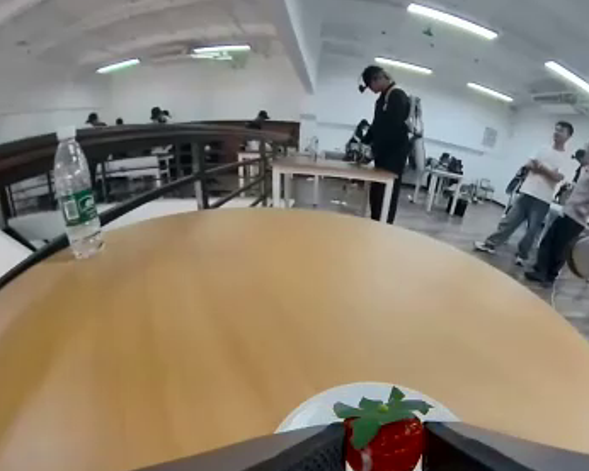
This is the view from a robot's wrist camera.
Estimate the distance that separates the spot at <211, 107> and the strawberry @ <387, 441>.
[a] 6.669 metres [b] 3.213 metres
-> a
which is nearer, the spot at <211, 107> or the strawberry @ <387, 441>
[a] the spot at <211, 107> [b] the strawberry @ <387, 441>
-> b
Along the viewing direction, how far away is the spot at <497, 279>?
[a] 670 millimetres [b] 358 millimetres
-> b
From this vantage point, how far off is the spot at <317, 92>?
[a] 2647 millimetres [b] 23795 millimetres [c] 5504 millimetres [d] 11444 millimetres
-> c
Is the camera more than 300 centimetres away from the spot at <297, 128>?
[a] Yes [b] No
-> a
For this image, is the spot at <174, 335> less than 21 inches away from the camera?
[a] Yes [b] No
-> a
